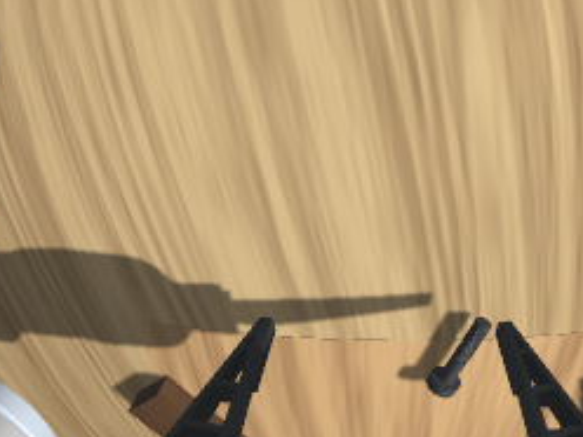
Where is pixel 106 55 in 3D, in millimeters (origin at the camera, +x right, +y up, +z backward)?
(-75, 61, -156)

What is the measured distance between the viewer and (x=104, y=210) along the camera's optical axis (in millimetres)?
188

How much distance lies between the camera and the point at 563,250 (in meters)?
0.154

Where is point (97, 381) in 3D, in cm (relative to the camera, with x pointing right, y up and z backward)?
(-12.5, -10.2, -25.0)

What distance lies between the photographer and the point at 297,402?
21.9 cm

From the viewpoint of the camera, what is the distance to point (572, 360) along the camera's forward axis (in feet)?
0.584

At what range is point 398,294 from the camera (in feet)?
0.581

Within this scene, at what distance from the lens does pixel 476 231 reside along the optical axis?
0.518 feet

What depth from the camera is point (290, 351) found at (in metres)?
0.202

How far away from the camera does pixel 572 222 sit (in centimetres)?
14.8

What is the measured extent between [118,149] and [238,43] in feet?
0.223
